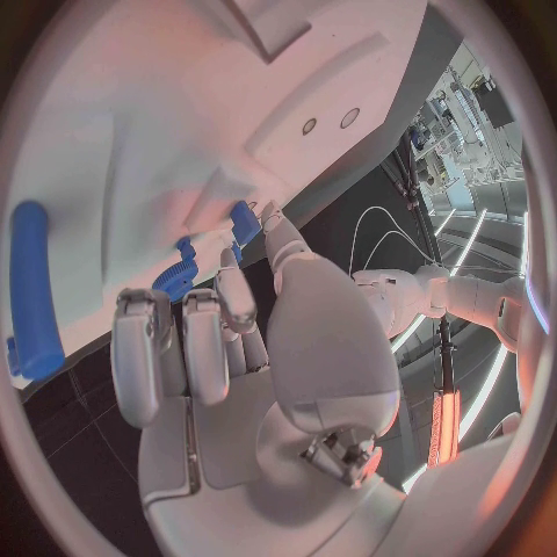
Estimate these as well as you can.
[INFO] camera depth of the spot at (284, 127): 8 cm
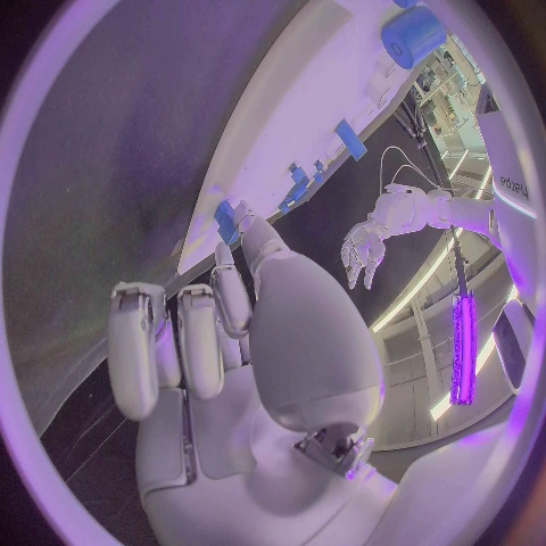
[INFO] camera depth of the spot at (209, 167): 8 cm
